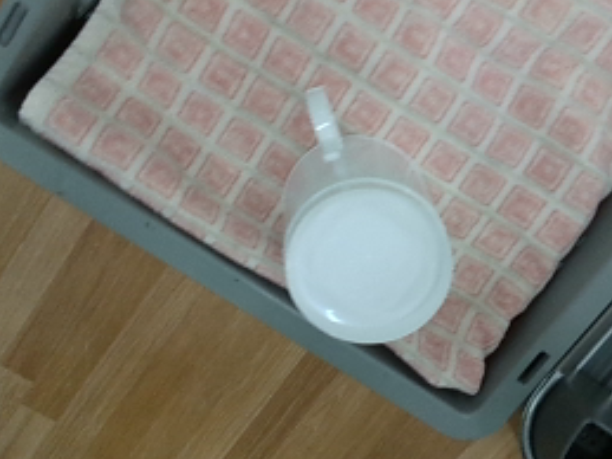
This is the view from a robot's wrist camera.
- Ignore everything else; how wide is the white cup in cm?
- Approximately 5.9 centimetres
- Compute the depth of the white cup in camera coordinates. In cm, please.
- Approximately 28.2 centimetres
